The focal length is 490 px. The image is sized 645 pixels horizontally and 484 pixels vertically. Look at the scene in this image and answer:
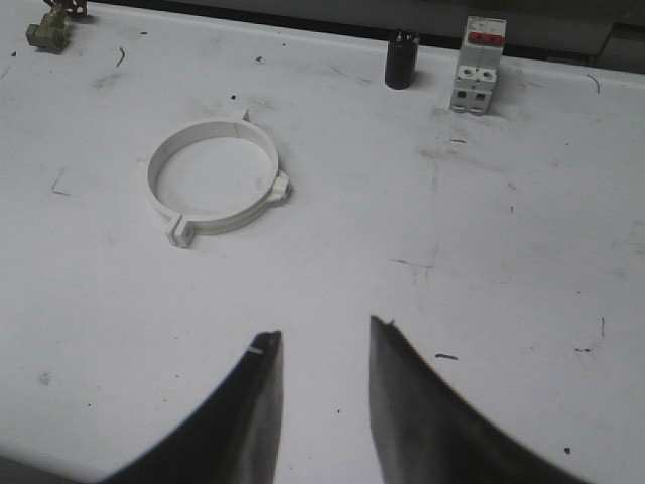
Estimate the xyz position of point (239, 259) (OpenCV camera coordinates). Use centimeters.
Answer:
(-6.7, 2.4, 41.3)

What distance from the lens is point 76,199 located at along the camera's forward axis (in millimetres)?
453

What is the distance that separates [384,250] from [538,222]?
134 mm

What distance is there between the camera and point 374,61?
1.787 feet

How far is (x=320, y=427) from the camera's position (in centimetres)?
33.8

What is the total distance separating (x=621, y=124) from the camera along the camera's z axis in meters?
0.480

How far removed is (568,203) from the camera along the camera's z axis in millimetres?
433

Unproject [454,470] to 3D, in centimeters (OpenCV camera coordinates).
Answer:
(1.7, 3.0, 6.2)

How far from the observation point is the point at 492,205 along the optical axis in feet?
1.424

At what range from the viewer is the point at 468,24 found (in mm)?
460

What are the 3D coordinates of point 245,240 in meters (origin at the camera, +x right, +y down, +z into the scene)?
(-0.063, 0.009, 0.424)

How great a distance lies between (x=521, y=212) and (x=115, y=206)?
35.7cm

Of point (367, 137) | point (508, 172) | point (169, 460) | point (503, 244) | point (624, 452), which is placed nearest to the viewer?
point (169, 460)

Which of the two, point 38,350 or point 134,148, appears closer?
point 38,350

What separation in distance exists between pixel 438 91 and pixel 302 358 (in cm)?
31.2

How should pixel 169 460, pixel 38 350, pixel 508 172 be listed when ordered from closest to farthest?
pixel 169 460, pixel 38 350, pixel 508 172

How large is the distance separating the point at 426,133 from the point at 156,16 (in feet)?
1.186

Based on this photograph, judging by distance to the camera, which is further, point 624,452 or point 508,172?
point 508,172

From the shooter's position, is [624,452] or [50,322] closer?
[624,452]

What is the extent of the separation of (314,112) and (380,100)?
69mm

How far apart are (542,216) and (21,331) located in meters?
0.430

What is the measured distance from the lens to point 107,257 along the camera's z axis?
0.418 m

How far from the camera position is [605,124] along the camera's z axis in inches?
18.93
